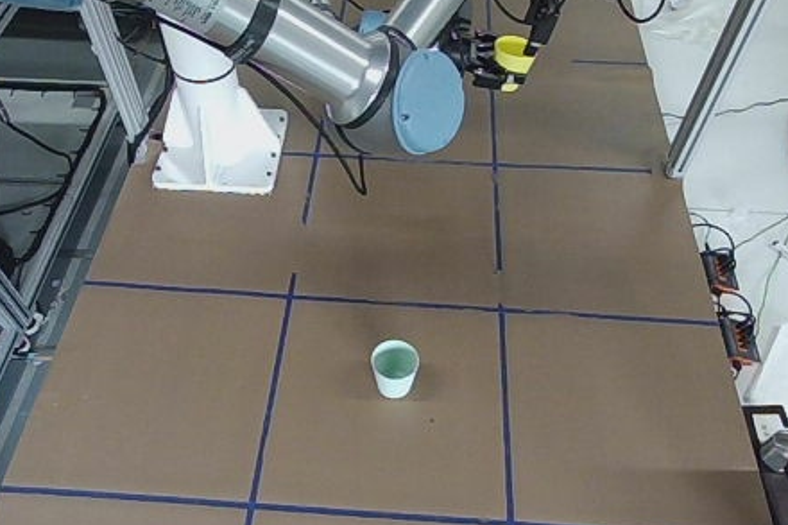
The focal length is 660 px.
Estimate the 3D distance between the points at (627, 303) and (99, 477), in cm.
98.0
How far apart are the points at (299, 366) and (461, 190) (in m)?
0.542
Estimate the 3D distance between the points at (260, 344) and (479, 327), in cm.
40.1
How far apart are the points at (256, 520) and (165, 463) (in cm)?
18.2
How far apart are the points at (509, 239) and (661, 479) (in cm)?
54.4
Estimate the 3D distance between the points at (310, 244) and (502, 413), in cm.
51.5
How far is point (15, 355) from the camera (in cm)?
209.4
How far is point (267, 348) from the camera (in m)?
1.190
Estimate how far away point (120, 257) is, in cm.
130.9
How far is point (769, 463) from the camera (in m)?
1.077
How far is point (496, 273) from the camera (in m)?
1.295
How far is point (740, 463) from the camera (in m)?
1.064
